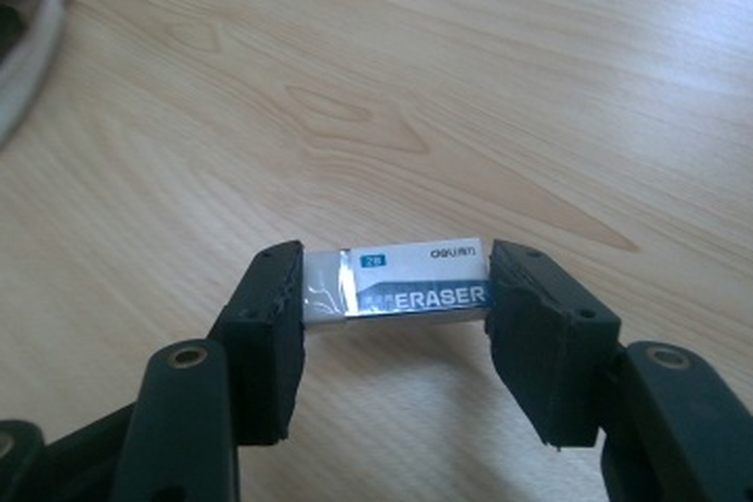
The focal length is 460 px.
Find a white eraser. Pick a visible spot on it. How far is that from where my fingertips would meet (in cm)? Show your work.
Where the fingertips would meet: pixel (392, 277), depth: about 11.2 cm
White eraser: pixel (423, 277), depth: about 9.2 cm
Forward = object depth - fingertip depth = 9.2 - 11.2 = -2.0 cm
Right of the fingertips: about 0.5 cm
Down from the fingertips: about -0.1 cm
Total distance = sqrt(forward^2 + right^2 + down^2) = sqrt((-2.0)^2 + 0.5^2 + (-0.1)^2) = 2.1 cm
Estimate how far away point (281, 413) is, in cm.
7.3
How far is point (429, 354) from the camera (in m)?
0.125
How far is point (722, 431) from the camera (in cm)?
5.2
